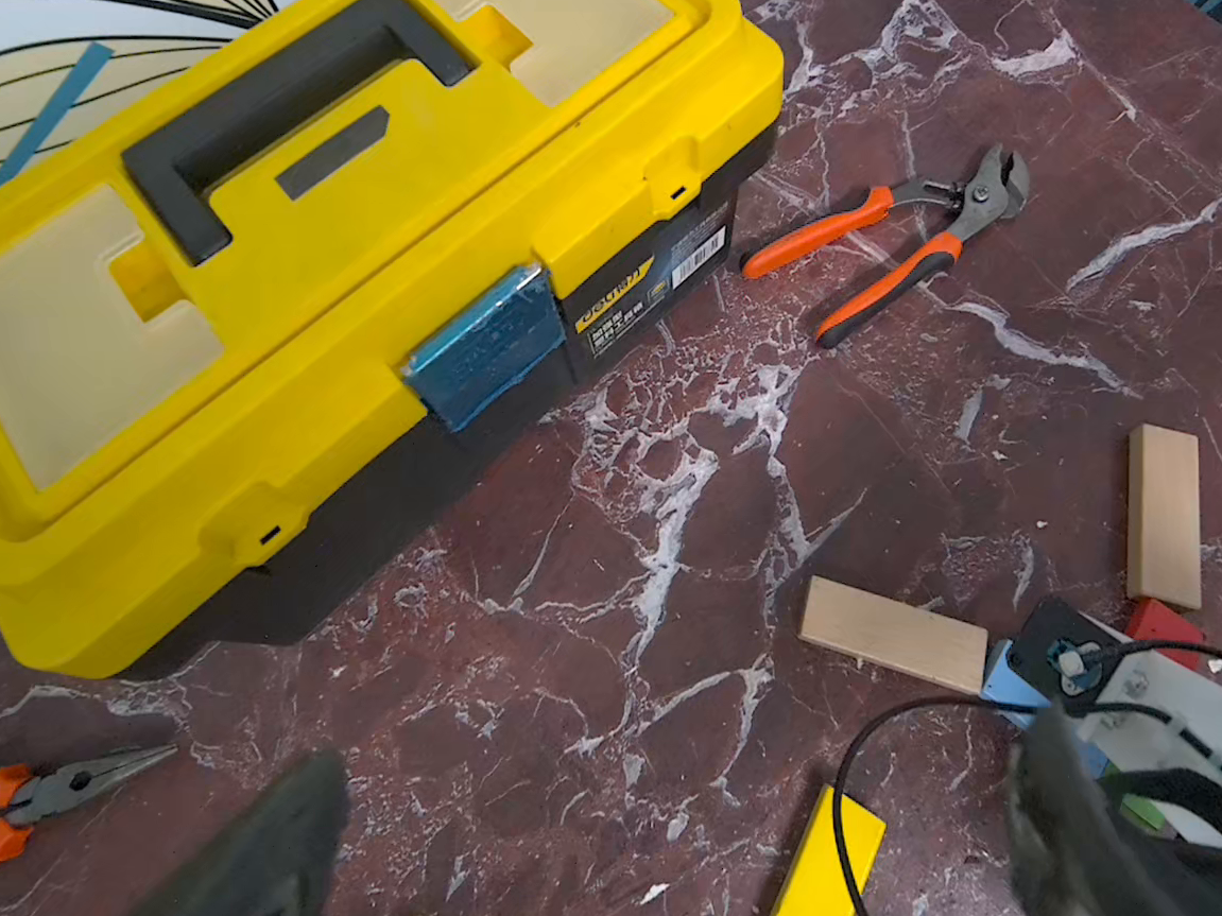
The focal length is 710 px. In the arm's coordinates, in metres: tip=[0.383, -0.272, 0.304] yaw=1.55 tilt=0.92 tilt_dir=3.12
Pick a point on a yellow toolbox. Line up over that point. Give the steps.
Yellow toolbox: at (208, 357)
Spot straight below the gripper: (672, 753)
Error right in the image ≈ -0.157 m
Error up in the image ≈ 0.116 m
Image right, in the arm's axes = (cos(yaw), sin(yaw)) = (cos(1.55), sin(1.55)) = (0.021, 1.000)
Image up, in the arm's axes = (-sin(yaw), cos(yaw)) = (-1.000, 0.021)
Move = error right × image right + error up × image up = -0.157 × (0.021, 1.000) + 0.116 × (-1.000, 0.021) = (-0.119, -0.155) m
Target = tip + move = (0.383, -0.272) + (-0.119, -0.155) = (0.264, -0.427) m
Distance to move = √((-0.119)² + (-0.155)²) = 0.195 m
Lined up before moving (within 0.02 m)? 0.195 ≥ 0.02, so no
